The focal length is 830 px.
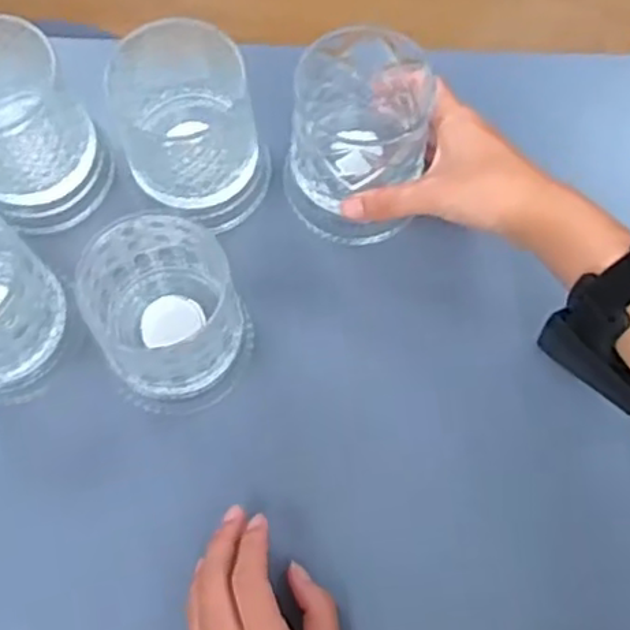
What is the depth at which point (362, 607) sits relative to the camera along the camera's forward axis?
0.450 metres

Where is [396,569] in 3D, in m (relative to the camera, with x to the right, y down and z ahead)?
(0.046, 0.142, 0.458)

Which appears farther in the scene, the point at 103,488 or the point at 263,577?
the point at 103,488

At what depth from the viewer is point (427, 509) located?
18.38 inches

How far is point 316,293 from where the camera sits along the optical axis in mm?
508

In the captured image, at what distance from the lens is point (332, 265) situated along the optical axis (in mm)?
513

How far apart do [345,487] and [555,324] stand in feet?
0.492

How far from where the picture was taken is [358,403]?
0.482m

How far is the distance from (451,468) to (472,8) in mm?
1730

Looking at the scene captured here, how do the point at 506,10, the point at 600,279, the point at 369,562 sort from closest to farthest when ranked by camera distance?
the point at 600,279 < the point at 369,562 < the point at 506,10

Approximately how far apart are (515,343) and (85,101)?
0.960ft

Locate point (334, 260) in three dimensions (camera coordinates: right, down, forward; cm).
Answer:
(1.2, -3.4, 51.4)

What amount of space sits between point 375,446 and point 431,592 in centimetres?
8.6

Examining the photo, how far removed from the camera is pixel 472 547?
45.9 centimetres

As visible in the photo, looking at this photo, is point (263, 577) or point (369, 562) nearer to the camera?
point (263, 577)

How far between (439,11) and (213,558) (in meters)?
1.817

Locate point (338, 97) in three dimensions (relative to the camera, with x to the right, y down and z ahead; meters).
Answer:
(0.014, -0.129, 0.494)

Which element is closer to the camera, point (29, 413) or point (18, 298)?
point (18, 298)

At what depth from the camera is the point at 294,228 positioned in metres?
0.525

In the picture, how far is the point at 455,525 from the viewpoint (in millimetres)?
463

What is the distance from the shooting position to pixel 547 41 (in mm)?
1863

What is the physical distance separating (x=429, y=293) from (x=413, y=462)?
0.101m

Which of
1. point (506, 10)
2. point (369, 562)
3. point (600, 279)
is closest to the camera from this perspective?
point (600, 279)
